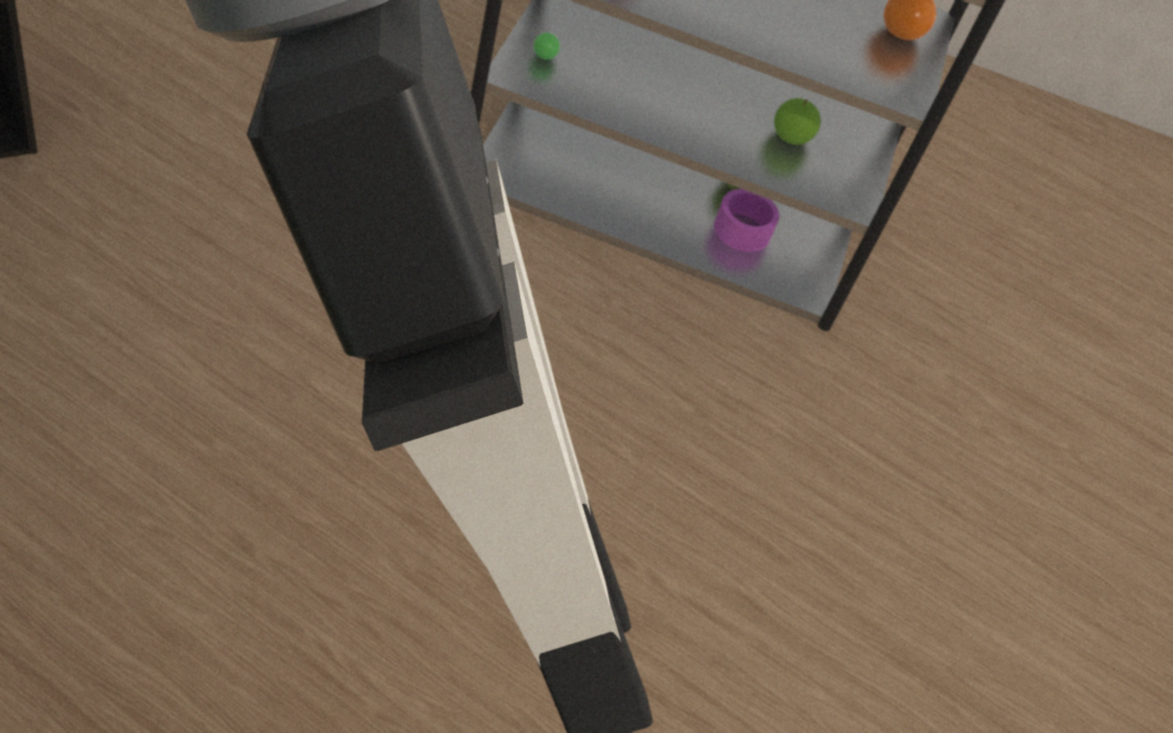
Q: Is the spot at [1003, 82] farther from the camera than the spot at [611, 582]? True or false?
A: True.
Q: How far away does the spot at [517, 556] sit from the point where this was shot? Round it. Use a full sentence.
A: In camera coordinates, the spot at [517, 556] has a depth of 24cm.
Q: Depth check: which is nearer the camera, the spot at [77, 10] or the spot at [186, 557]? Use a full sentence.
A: The spot at [77, 10] and the spot at [186, 557] differ in depth, and the closer of them is the spot at [186, 557].
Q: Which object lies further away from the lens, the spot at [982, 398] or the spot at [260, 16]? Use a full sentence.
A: Ranking the spot at [982, 398] and the spot at [260, 16] by depth, the farther comes out as the spot at [982, 398].
